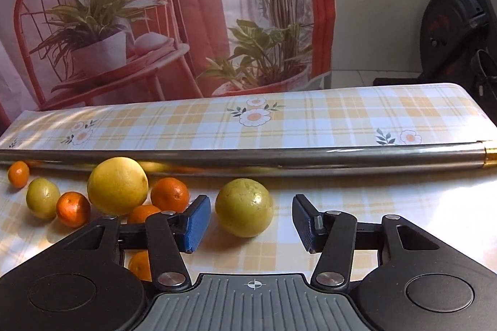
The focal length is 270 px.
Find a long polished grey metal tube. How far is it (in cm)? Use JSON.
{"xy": [431, 157], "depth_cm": 21.8}
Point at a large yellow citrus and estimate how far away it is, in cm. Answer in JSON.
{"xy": [118, 181], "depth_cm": 22.0}
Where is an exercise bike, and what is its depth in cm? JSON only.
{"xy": [463, 50], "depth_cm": 69.7}
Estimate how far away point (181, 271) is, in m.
0.062
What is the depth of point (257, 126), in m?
0.323
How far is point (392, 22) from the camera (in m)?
1.080
